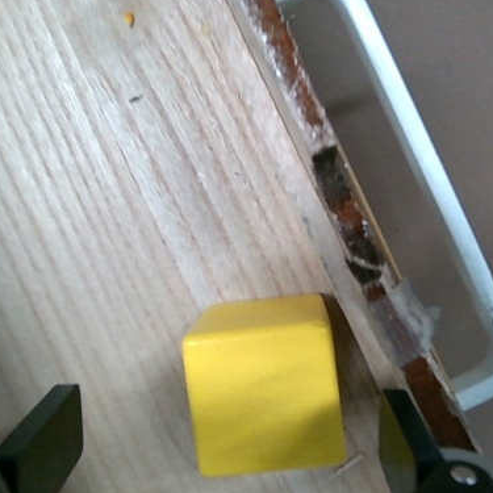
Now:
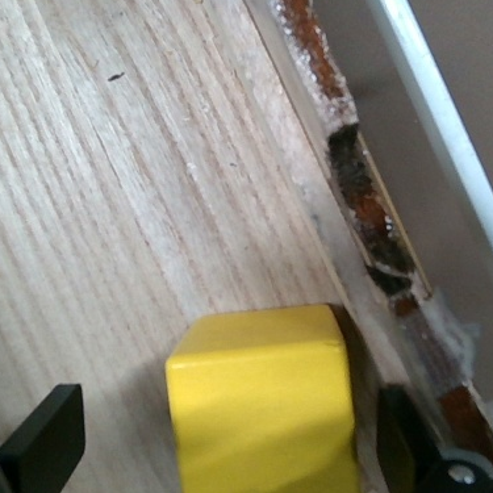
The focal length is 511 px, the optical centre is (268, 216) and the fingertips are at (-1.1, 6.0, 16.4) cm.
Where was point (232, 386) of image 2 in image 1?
[236, 360]
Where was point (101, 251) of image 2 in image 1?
[124, 249]
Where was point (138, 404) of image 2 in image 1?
[157, 381]
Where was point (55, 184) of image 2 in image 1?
[84, 192]
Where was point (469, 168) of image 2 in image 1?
[436, 177]
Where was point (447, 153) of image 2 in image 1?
[417, 164]
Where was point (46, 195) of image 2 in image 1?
[77, 201]
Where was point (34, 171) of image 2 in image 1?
[66, 180]
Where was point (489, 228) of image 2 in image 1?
[453, 227]
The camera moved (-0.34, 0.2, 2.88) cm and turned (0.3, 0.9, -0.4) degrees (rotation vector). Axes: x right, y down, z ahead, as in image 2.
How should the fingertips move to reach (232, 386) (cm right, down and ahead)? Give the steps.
In image 1: (236, 360)
Lens distortion: small
Corrected for the turn = (236, 360) rotated by (-0.3, -0.9, 0.4) degrees = (227, 363)
Disparity in y = 363 - 386 = -23 px
Pixels from centre = 363 - 216 = 147 px
Depth = (focal length · move down - pixels from centre · move ahead) / disparity = (511 · 0.2 - 147 · 2.88) / (-23) = (102.2 - 423.36) / (-23) = -321.16 / (-23) = 14.0 cm
Right of the camera = (x - centre x) · depth / focal length = (232 - 268) · 14.0 / 511 = -1.0 cm
Down from the camera = (y - centre y) · depth / focal length = (386 - 216) · 14.0 / 511 = 4.7 cm
Offset = (right, down, depth) - fingertips = (-1.0, 4.7, 14.0) - (-1.1, 6.0, 16.4) = (0.1, -1.3, -2.4) cm
Would the fingertips close on that exact spot? maybe
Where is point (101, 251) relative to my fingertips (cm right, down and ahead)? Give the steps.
In image 1: (124, 249)
Lens distortion: small
Corrected for the turn = (124, 249) rotated by (-0.3, -0.9, 0.4) degrees = (115, 251)
Disparity in x = 115 - 101 = 14 px
Pixels from centre = 115 - 268 = -153 px
Depth = (focal length · move right - pixels from centre · move ahead) / disparity = (511 · (-0.34) - (-153) · 2.88) / 14 = (-173.74 - (-440.64)) / 14 = 266.9 / 14 = 19.1 cm
Right of the camera = (x - centre x) · depth / focal length = (101 - 268) · 19.1 / 511 = -6.2 cm
Down from the camera = (y - centre y) · depth / focal length = (251 - 216) · 19.1 / 511 = 1.3 cm
Offset = (right, down, depth) - fingertips = (-6.2, 1.3, 19.1) - (-1.1, 6.0, 16.4) = (-5.1, -4.7, 2.7) cm
Would the fingertips close on that exact spot? no
